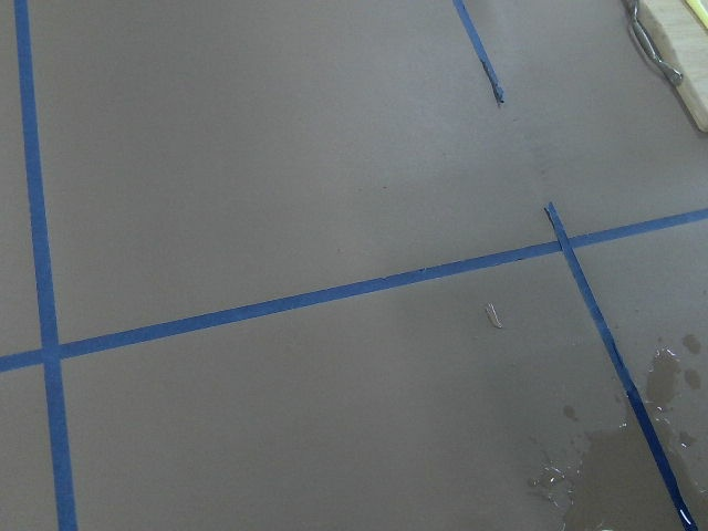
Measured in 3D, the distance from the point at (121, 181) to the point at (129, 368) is 14.3cm.
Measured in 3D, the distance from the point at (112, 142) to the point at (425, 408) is 31.3cm.
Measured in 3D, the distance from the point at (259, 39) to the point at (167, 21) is 8.0cm.
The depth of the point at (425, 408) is 37.2cm.
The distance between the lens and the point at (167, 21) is 45.0cm.
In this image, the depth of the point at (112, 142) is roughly 39.9cm.
